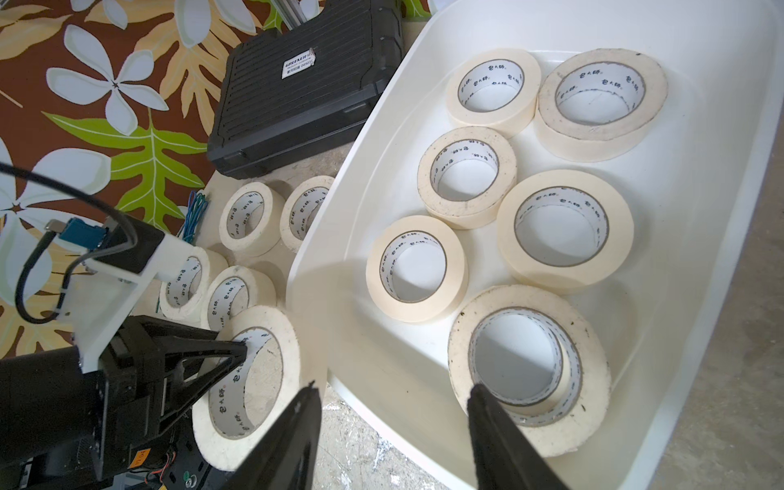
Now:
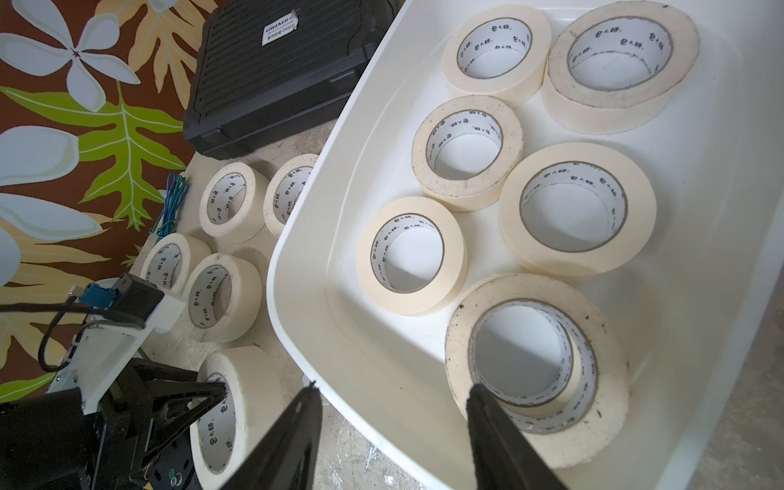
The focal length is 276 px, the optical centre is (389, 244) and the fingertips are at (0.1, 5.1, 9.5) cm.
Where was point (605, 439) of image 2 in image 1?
[589, 431]
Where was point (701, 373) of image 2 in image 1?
[668, 369]
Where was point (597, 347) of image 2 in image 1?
[581, 349]
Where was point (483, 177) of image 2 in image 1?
[482, 199]
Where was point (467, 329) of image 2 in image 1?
[467, 334]
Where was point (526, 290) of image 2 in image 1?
[520, 299]
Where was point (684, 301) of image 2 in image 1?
[657, 309]
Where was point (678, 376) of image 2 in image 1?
[651, 374]
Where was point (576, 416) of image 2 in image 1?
[564, 410]
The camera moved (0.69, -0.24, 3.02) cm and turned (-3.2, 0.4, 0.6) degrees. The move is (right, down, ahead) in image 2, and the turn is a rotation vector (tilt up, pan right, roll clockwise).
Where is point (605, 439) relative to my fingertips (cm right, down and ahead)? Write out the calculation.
Same point in image 1: (589, 431)
Lens distortion: small
Without the rotation = (589, 431) rotated by (3.2, -0.4, -0.6) degrees = (581, 406)
Parallax in y = 406 - 439 = -33 px
Pixels from centre = 406 - 244 = 162 px
Depth = (focal length × move down - pixels from centre × move ahead) / parallax = (276 × (-0.24) - 162 × 3.02) / (-33) = (-66.24 - 489.24) / (-33) = -555.48 / (-33) = 16.8 cm
Right of the camera ≈ 13.2 cm
Down from the camera ≈ 11.2 cm
Offset = (right, down, depth) - fingertips = (13.2, 11.2, 16.8) - (0.1, 5.1, 9.5) = (13.1, 6.1, 7.3) cm
Between the fingers? no
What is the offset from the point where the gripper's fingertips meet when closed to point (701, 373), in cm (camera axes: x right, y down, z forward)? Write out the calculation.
Same point in image 1: (668, 369)
Lens distortion: small
Without the rotation = (668, 369) rotated by (3.2, -0.4, -0.6) degrees = (659, 347)
Parallax in x = 659 - 701 = -42 px
Pixels from centre = 659 - 389 = 270 px
Depth = (focal length × move right - pixels from centre × move ahead) / parallax = (276 × 0.69 - 270 × 3.02) / (-42) = (190.44 - 815.4) / (-42) = -624.96 / (-42) = 14.9 cm
Right of the camera ≈ 16.9 cm
Down from the camera ≈ 6.5 cm
Offset = (right, down, depth) - fingertips = (16.9, 6.5, 14.9) - (0.1, 5.1, 9.5) = (16.8, 1.4, 5.4) cm
Between the fingers? no
